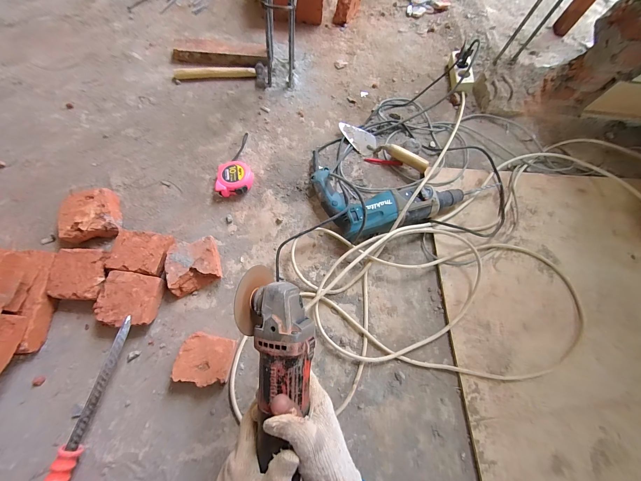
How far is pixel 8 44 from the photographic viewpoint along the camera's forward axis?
0.72 metres

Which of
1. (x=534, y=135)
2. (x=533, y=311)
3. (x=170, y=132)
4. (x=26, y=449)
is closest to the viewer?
(x=26, y=449)

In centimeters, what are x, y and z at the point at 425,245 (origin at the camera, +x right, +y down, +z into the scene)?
(26.9, 1.3, 69.6)

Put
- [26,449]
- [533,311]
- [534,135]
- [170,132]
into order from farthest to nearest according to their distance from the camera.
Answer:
[534,135] → [170,132] → [533,311] → [26,449]

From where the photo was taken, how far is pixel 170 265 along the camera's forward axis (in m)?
0.57

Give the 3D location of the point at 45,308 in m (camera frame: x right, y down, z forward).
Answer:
(-0.540, 0.133, 0.531)

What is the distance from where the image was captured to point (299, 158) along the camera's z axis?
29.42 inches

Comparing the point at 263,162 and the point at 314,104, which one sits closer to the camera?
the point at 263,162

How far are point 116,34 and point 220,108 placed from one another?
15.06 inches

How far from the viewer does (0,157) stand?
634 millimetres

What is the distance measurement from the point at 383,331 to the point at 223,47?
2.933 feet

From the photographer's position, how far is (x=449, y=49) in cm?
90.8

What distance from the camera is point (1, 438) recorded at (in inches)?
18.75

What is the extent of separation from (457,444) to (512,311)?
31.8 centimetres

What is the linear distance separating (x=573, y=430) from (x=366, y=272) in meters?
0.53

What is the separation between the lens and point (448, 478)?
52.7 cm

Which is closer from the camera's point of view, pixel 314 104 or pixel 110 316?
pixel 110 316

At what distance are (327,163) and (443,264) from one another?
40.2 cm

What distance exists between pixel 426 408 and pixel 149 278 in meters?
0.64

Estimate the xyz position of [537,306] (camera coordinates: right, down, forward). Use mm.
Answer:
(523, 160, 653)

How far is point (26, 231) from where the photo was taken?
1.966 ft

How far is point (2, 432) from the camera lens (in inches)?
18.88
